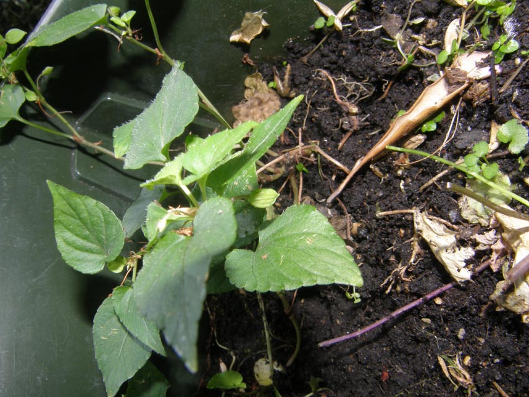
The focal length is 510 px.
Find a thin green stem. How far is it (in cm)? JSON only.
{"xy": [266, 332], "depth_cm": 18.1}
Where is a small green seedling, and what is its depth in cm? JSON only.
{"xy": [481, 161], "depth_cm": 16.2}
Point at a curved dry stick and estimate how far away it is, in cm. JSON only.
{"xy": [425, 106], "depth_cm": 17.0}
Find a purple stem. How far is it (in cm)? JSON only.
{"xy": [400, 310], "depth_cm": 16.8}
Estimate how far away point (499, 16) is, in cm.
16.6
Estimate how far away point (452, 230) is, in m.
0.163
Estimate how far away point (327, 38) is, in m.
0.196
